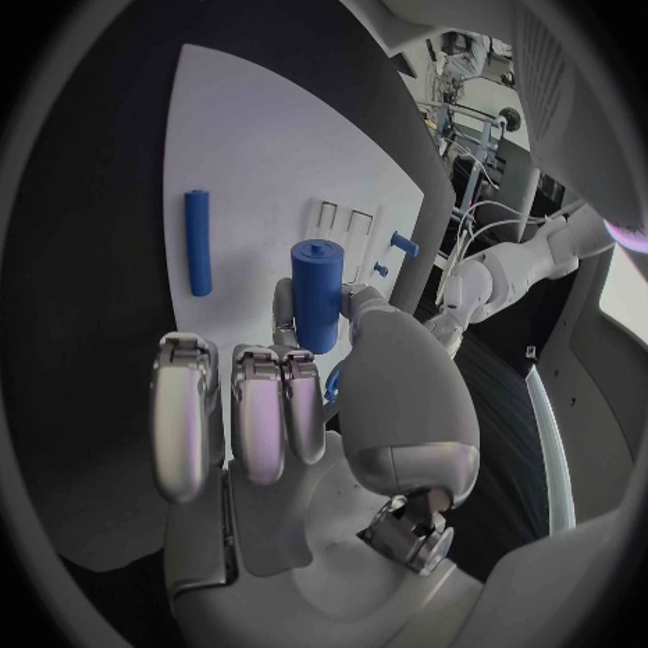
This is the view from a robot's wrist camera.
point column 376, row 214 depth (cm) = 22.4
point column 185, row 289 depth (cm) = 10.5
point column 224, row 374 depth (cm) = 15.7
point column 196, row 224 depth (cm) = 8.3
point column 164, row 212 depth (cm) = 7.6
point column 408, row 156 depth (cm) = 22.7
